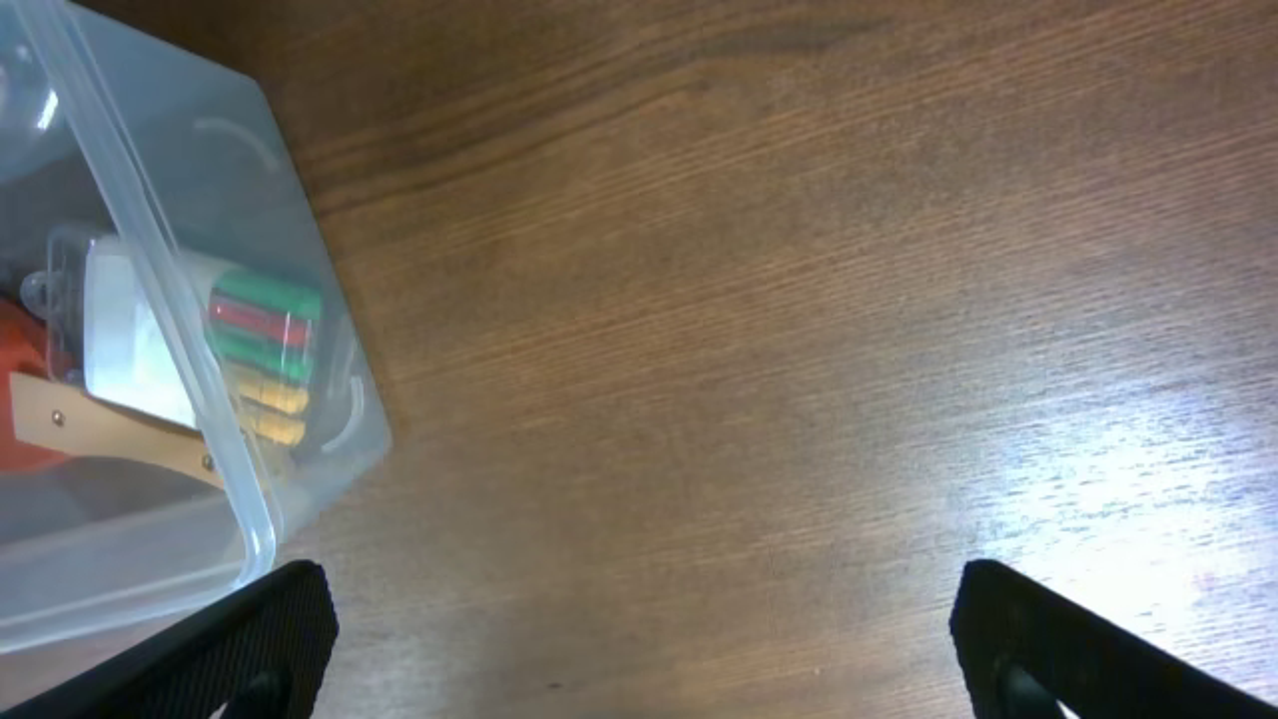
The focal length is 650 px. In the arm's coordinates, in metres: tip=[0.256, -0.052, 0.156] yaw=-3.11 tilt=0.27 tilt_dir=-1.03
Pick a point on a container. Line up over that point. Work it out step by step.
Container: at (166, 266)
Going straight down, the gripper lands at: (693, 366)
Gap right in the picture ≈ -0.140 m
Gap up in the picture ≈ 0.043 m
Picture right, in the arm's axes = (cos(yaw), sin(yaw)) = (cos(-3.11), sin(-3.11)) = (-1.000, -0.032)
Picture up, in the arm's axes = (-sin(yaw), cos(yaw)) = (0.032, -1.000)
Move = gap right × picture right + gap up × picture up = -0.140 × (-1.000, -0.032) + 0.043 × (0.032, -1.000) = (0.141, -0.039) m
Goal = tip + move = (0.256, -0.052) + (0.141, -0.039) = (0.397, -0.091) m
Length of the move = √(0.141² + (-0.039)²) = 0.146 m
Already lined up (within 0.02 m)? 0.146 ≥ 0.02, so no
